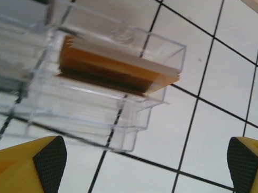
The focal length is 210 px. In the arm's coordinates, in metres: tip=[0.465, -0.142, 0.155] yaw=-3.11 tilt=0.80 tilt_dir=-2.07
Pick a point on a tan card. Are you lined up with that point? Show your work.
Tan card: at (114, 69)
Spot straight below the gripper: (82, 127)
Error right in the image ≈ 0.005 m
Error up in the image ≈ 0.047 m
Image right, in the arm's axes = (cos(yaw), sin(yaw)) = (cos(-3.11), sin(-3.11)) = (-1.000, -0.032)
Image up, in the arm's axes = (-sin(yaw), cos(yaw)) = (0.032, -1.000)
Move = error right · image right + error up · image up = 0.005 · (-1.000, -0.032) + 0.047 · (0.032, -1.000) = (-0.003, -0.047) m
New position = tip + move = (0.465, -0.142) + (-0.003, -0.047) = (0.462, -0.189) m
Length of the move = √((-0.003)² + (-0.047)²) = 0.047 m
Lined up (within 0.02 m)? 0.047 ≥ 0.02, so no
